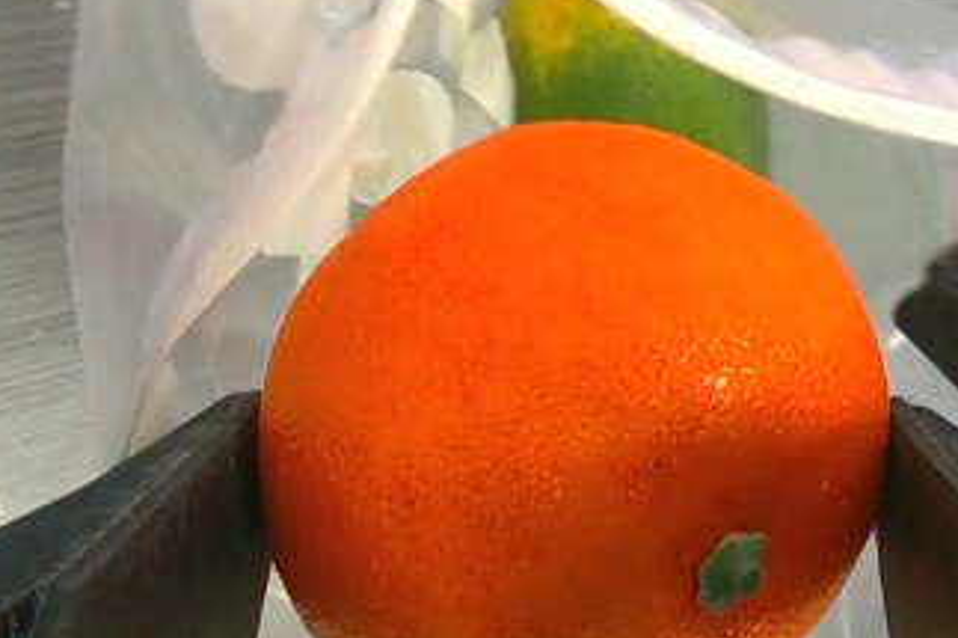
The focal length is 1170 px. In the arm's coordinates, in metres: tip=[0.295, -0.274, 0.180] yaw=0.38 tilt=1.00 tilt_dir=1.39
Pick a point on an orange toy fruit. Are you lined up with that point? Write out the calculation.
Orange toy fruit: at (576, 408)
Going straight down, the gripper lands at: (565, 428)
Gap right in the picture ≈ -0.022 m
Gap up in the picture ≈ 0.010 m
Picture right, in the arm's axes = (cos(yaw), sin(yaw)) = (cos(0.38), sin(0.38)) = (0.929, 0.371)
Picture up, in the arm's axes = (-sin(yaw), cos(yaw)) = (-0.371, 0.929)
Move = gap right × picture right + gap up × picture up = -0.022 × (0.929, 0.371) + 0.010 × (-0.371, 0.929) = (-0.024, 0.001) m
New position = tip + move = (0.295, -0.274) + (-0.024, 0.001) = (0.271, -0.273) m
Distance to move = √((-0.024)² + 0.001²) = 0.024 m
Lined up (within 0.02 m)? 0.024 ≥ 0.02, so no
